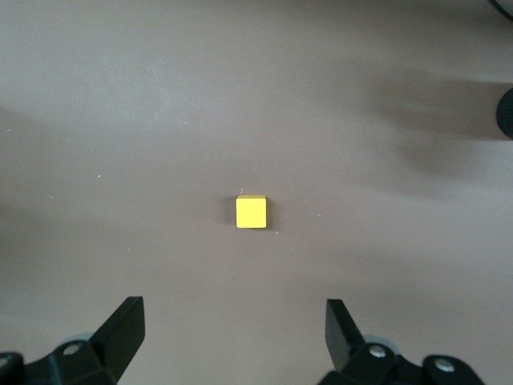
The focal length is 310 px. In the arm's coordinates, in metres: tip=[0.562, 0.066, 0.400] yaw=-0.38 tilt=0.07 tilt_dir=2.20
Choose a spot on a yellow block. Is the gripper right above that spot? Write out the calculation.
Yellow block: pixel (252, 206)
Spot straight below the gripper: (262, 212)
Error right in the image ~ -0.016 m
Error up in the image ~ 0.011 m
Image right, in the arm's axes = (cos(yaw), sin(yaw)) = (cos(-0.38), sin(-0.38)) = (0.929, -0.371)
Image up, in the arm's axes = (-sin(yaw), cos(yaw)) = (0.371, 0.929)
Move = error right * image right + error up * image up = -0.016 * (0.929, -0.371) + 0.011 * (0.371, 0.929) = (-0.011, 0.016) m
Goal = tip + move = (0.562, 0.066) + (-0.011, 0.016) = (0.551, 0.082) m
Distance to move = sqrt((-0.011)**2 + 0.016**2) = 0.019 m
Lined up (within 0.02 m)? 0.019 < 0.02, so yes
